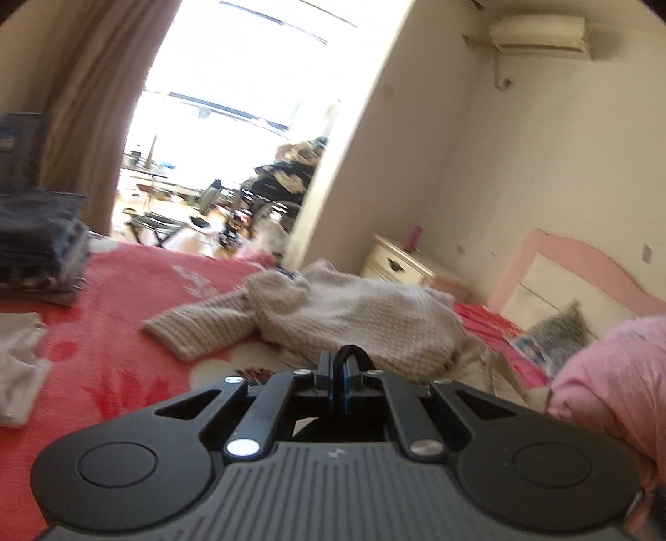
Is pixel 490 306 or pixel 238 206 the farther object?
pixel 238 206

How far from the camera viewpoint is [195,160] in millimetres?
2540

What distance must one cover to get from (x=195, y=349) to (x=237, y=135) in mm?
2731

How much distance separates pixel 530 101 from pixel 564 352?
1.50 m

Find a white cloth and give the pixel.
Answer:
(21, 366)

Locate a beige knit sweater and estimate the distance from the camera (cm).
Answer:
(333, 316), 59.3 cm

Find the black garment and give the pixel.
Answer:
[348,354]

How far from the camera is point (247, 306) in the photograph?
57.3 centimetres

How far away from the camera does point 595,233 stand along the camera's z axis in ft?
3.43

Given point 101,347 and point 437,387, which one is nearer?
point 437,387

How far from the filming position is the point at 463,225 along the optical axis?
1779 mm

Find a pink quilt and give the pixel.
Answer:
(615,374)

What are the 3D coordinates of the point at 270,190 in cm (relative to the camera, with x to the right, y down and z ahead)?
(-46.6, -66.9, 209.8)

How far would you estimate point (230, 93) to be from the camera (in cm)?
243.2

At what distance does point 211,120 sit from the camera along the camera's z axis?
2449 mm

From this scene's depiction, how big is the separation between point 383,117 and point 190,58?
206.5 centimetres

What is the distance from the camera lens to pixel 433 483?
4.8 cm

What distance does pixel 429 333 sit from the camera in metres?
0.57

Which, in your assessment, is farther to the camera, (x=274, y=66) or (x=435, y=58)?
(x=274, y=66)

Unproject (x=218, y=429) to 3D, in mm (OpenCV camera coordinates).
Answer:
(-29, 36, 67)

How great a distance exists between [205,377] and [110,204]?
1.33 metres

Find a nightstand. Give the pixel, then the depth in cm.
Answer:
(399, 261), 166.8 cm
